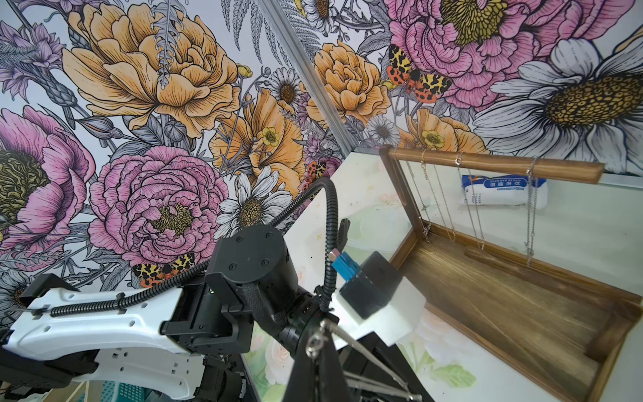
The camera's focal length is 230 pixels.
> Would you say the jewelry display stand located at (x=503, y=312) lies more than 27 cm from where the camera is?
Yes.
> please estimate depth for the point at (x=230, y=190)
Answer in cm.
Around 72.4 cm.
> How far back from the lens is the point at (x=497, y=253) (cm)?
Around 39.4 cm.
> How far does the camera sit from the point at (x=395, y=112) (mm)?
Around 644 mm.
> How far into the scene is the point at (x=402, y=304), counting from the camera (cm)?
Around 14.7 cm.
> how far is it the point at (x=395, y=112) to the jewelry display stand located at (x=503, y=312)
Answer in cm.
Around 50.8 cm.
